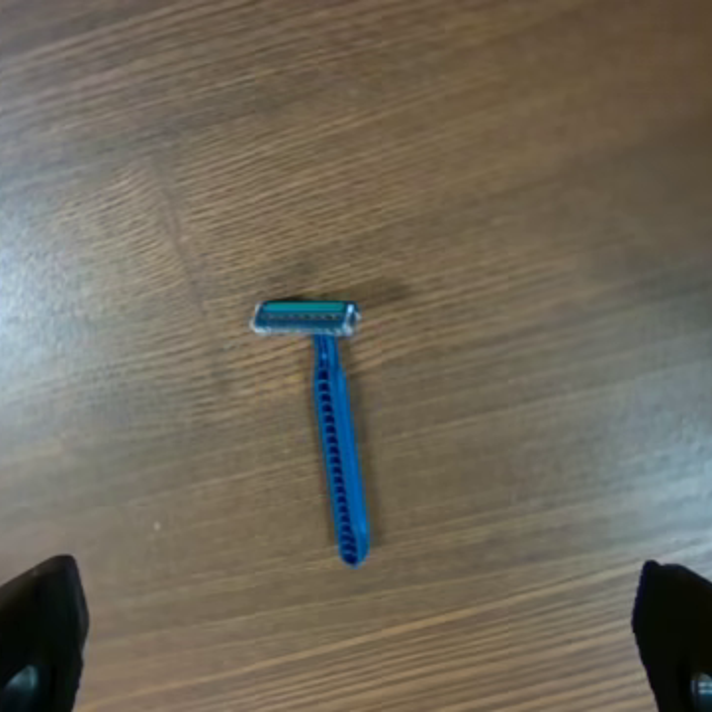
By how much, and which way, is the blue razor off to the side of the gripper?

Looks like 1.8 cm to the left.

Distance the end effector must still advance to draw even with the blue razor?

That'd be 14.2 cm.

